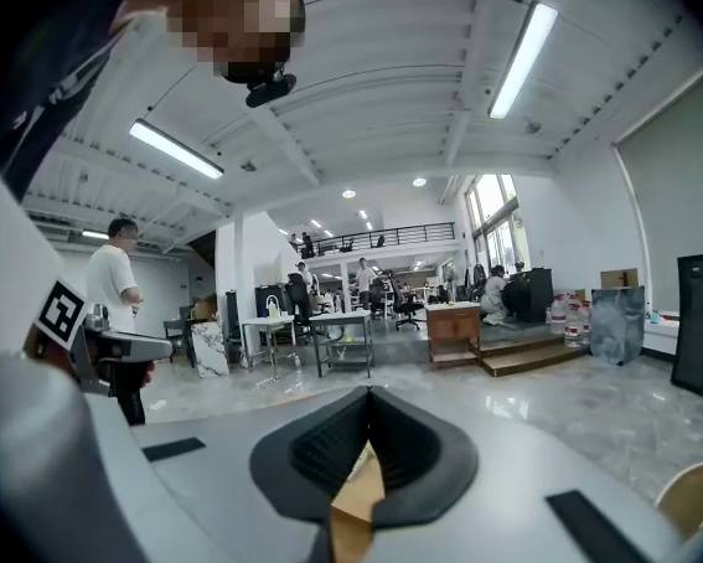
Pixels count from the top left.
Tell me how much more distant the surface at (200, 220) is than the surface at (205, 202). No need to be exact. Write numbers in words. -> Fifty-eight centimetres
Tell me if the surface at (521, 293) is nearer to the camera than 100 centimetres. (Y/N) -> N
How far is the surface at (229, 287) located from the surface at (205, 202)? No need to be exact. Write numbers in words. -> One hundred seventy-four centimetres
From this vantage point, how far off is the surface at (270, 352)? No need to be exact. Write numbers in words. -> Two hundred thirty-three centimetres
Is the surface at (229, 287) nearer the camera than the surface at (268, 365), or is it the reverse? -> The surface at (268, 365)
